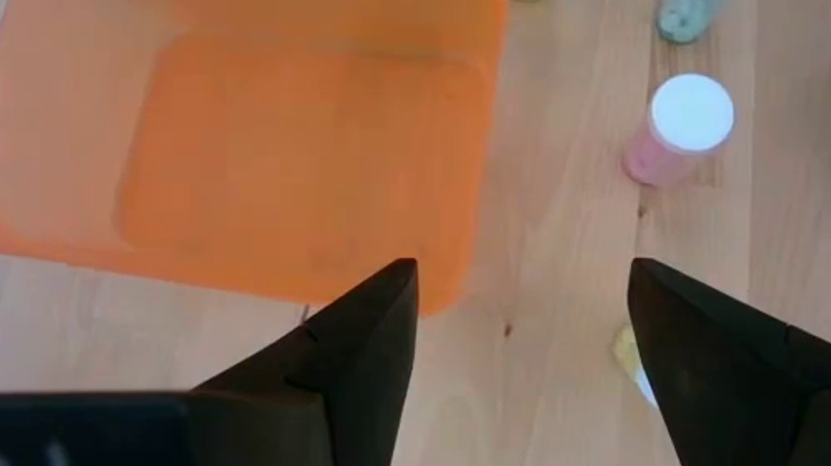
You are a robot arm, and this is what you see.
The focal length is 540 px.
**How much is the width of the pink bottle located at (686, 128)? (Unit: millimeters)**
Looks like 24 millimeters.

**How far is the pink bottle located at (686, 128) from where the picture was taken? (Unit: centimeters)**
Somewhere near 17.6 centimeters.

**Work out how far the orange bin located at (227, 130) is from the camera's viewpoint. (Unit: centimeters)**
Looks like 25.5 centimeters.

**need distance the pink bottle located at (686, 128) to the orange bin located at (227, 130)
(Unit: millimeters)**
roughly 202 millimeters

